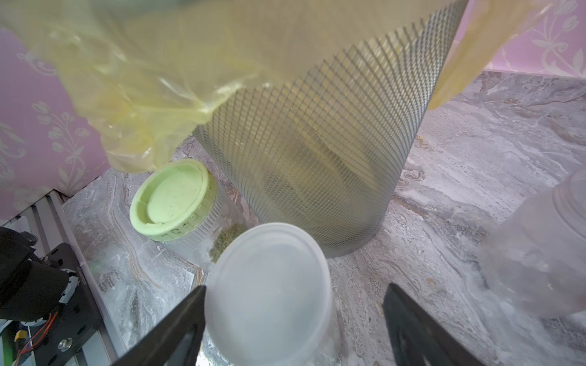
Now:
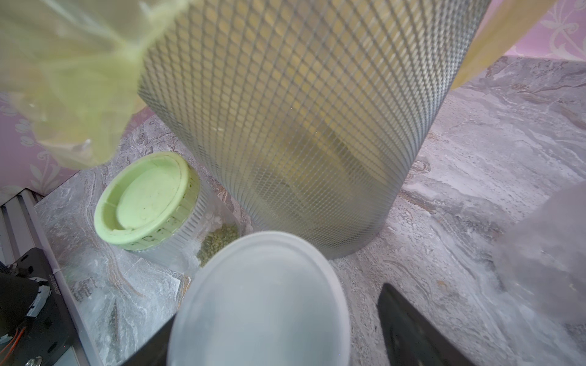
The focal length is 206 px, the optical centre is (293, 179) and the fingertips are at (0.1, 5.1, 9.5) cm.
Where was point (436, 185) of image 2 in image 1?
[429, 192]
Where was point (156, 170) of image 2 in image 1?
[180, 175]
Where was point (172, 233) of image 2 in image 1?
[194, 227]
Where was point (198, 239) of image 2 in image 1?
[211, 237]
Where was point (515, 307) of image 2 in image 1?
[497, 304]
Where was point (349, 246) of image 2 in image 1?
[347, 246]
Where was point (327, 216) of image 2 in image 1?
[326, 216]
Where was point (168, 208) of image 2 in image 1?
[192, 206]
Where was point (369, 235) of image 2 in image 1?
[366, 236]
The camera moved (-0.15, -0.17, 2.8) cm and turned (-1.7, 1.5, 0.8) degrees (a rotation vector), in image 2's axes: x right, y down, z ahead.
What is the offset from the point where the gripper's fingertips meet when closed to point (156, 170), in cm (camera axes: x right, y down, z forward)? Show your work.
Same point in image 1: (180, 175)
Lens distortion: small
Corrected for the turn = (180, 175) rotated by (1.7, -1.5, -0.8) degrees = (173, 170)
Disparity in x = 173 − 156 = 17 px
Pixels from centre = 173 − 293 = -120 px
Depth = (focal length × move right − pixels from centre × move ahead) ÷ disparity = (206 × (-0.15) − (-120) × 2.8) ÷ 17 = (-30.9 − (-336)) ÷ 17 = 305.1 ÷ 17 = 17.9 cm
Right of the camera = (x − centre x) × depth ÷ focal length = (156 − 293) × 17.9 ÷ 206 = -11.9 cm
Down from the camera = (y − centre y) × depth ÷ focal length = (170 − 179) × 17.9 ÷ 206 = -0.8 cm
Offset = (right, down, depth) − fingertips = (-11.9, -0.8, 17.9) − (0.1, 5.1, 9.5) = (-12.0, -5.9, 8.4) cm
Would the fingertips close on that exact spot? no
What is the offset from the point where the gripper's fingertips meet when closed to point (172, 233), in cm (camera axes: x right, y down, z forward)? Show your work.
Same point in image 1: (194, 227)
Lens distortion: small
Corrected for the turn = (194, 227) rotated by (1.7, -1.5, -0.8) degrees = (189, 223)
Disparity in x = 189 − 172 = 17 px
Pixels from centre = 189 − 293 = -104 px
Depth = (focal length × move right − pixels from centre × move ahead) ÷ disparity = (206 × (-0.15) − (-104) × 2.8) ÷ 17 = (-30.9 − (-291.2)) ÷ 17 = 260.3 ÷ 17 = 15.3 cm
Right of the camera ≈ -9.0 cm
Down from the camera ≈ 3.7 cm
Offset = (right, down, depth) − fingertips = (-9.0, 3.7, 15.3) − (0.1, 5.1, 9.5) = (-9.1, -1.4, 5.8) cm
Would the fingertips close on that exact spot? no
